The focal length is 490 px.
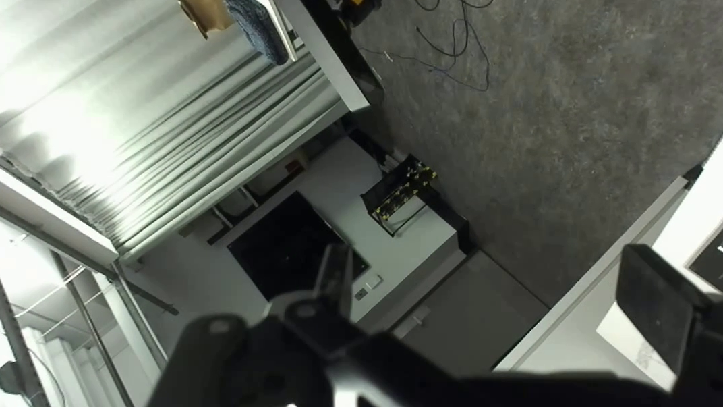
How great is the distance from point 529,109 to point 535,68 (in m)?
0.322

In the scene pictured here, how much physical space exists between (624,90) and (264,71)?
9.067 ft

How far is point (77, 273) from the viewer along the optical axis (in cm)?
379.2

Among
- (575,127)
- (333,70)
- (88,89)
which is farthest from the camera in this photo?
(88,89)

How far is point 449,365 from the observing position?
174.81 inches

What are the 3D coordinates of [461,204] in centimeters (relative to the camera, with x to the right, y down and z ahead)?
(93.8, 0.5, 458.3)

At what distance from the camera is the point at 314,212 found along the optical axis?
5.479m

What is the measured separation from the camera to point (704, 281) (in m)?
1.002

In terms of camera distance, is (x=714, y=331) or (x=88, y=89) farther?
(x=88, y=89)

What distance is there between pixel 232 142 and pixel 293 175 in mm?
1706

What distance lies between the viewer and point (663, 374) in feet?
4.753

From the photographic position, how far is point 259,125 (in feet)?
13.706

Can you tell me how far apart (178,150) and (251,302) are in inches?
71.39

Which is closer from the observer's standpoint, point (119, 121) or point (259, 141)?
point (119, 121)

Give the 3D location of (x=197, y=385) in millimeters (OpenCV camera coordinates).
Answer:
(-30, 33, 92)

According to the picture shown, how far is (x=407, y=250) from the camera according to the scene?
16.245 feet

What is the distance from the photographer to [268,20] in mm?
2394

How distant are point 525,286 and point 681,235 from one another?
3877 millimetres

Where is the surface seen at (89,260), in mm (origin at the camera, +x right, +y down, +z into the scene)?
(-2090, 435, 3919)

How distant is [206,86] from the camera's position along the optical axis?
3803mm

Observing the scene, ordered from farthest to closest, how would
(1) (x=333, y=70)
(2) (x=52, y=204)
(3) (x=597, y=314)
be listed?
(2) (x=52, y=204) > (3) (x=597, y=314) > (1) (x=333, y=70)

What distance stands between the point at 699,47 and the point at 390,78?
256.7 cm

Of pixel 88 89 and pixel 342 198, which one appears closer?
pixel 88 89
